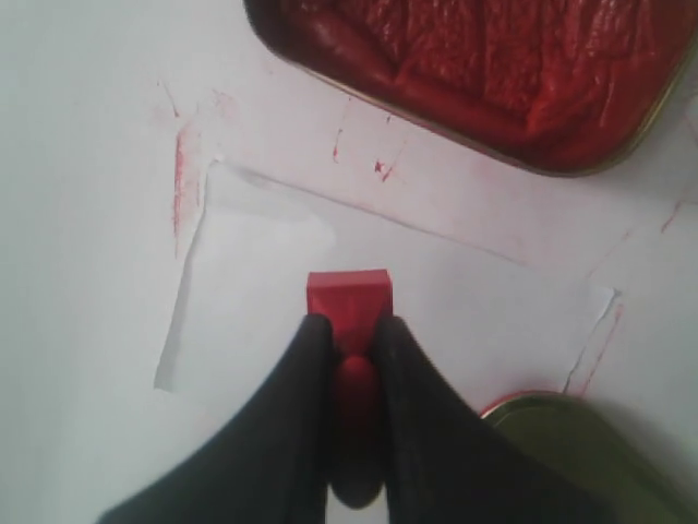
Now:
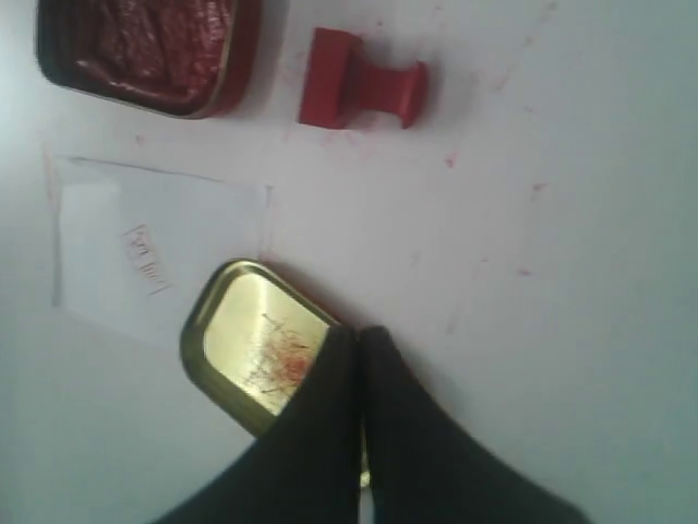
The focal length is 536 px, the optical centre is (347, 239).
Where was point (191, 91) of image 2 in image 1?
[531, 122]
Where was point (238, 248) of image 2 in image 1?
[535, 371]
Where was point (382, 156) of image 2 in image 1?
out of view
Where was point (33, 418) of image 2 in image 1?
out of view
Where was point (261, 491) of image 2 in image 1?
on the gripper
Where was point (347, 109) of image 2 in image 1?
out of view
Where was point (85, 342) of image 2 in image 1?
hidden
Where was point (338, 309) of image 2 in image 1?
[692, 480]
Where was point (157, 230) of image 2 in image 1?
hidden
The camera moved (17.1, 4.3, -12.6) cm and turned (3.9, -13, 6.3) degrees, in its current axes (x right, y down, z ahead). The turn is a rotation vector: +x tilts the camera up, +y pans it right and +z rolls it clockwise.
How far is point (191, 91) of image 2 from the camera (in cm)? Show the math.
Same point in image 1: (531, 122)
Lens distortion: small
With the camera's turn undone = (531, 122) rotated by (-3.9, 13, -6.3) degrees = (663, 121)
Disparity in x = 663 - 191 = 472 px
Pixels from centre = 663 - 347 = 316 px
Depth = (focal length * move right - pixels from centre * move ahead) / disparity = (536 * 17.1 - 316 * (-12.6)) / 472 = (9165.6 - (-3981.6)) / 472 = 13147.2 / 472 = 27.9 cm
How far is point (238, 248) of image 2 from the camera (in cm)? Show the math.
Same point in image 1: (535, 371)
Lens distortion: small
With the camera's turn undone = (535, 371) rotated by (-3.9, 13, -6.3) degrees = (710, 397)
Disparity in x = 710 - 238 = 472 px
Pixels from centre = 710 - 347 = 363 px
Depth = (focal length * move right - pixels from centre * move ahead) / disparity = (536 * 17.1 - 363 * (-12.6)) / 472 = (9165.6 - (-4573.8)) / 472 = 13739.4 / 472 = 29.1 cm
